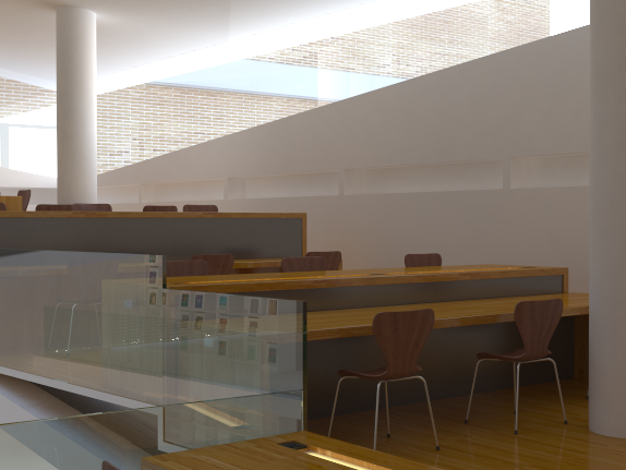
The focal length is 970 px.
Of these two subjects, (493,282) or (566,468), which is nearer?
(566,468)

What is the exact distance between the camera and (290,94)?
10.6 metres

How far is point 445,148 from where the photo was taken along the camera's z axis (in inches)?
337

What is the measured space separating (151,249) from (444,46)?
10.5ft

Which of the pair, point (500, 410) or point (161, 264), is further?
point (500, 410)

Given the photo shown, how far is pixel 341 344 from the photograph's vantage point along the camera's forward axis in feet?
18.2

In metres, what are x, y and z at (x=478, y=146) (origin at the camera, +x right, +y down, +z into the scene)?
(1.41, -0.75, 8.24)

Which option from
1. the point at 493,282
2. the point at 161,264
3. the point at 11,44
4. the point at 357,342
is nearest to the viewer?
the point at 161,264

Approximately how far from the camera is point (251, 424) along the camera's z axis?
12.9 feet

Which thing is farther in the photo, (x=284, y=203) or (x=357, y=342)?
(x=284, y=203)

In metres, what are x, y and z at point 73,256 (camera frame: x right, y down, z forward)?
(-1.37, 0.13, 5.59)

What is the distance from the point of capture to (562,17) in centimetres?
766

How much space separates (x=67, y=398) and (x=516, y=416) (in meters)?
2.86

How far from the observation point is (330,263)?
829 centimetres

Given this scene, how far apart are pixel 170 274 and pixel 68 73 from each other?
5104 mm

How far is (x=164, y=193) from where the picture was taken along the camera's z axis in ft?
43.2

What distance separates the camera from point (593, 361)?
16.5ft

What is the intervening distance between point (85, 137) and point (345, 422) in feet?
20.6

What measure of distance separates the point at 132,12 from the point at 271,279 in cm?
589

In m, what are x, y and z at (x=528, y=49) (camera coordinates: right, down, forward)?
(1.74, -1.50, 7.78)

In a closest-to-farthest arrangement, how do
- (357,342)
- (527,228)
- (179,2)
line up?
(357,342) < (527,228) < (179,2)

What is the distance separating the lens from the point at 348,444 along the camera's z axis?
3802 mm

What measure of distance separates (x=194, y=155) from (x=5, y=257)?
19.5 ft
